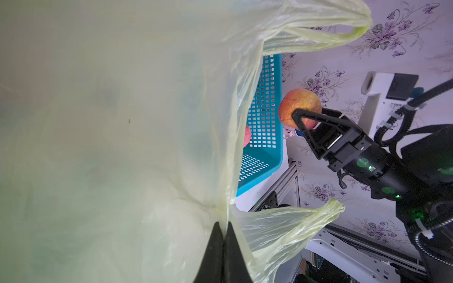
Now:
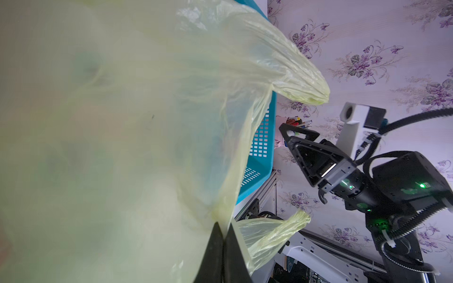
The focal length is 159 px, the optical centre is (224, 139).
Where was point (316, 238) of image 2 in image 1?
[346, 233]
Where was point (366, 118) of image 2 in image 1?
moved
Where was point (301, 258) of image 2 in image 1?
[320, 251]
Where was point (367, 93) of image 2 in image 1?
[396, 66]
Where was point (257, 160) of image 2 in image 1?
[266, 151]
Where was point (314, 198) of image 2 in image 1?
[340, 189]
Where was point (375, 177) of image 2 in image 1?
moved
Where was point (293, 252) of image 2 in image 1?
[311, 245]
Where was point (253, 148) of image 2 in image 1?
[262, 139]
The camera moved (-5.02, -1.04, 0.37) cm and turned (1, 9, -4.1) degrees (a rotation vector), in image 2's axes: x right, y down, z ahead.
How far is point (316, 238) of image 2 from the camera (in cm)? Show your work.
Match in image 1: (346, 233)
Lens distortion: small, but non-square pixels can throw off triangulation
Depth ~ 76.6 cm
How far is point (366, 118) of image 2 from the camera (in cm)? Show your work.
Match in image 1: it moved, so can't triangulate
Depth ~ 24.1 cm
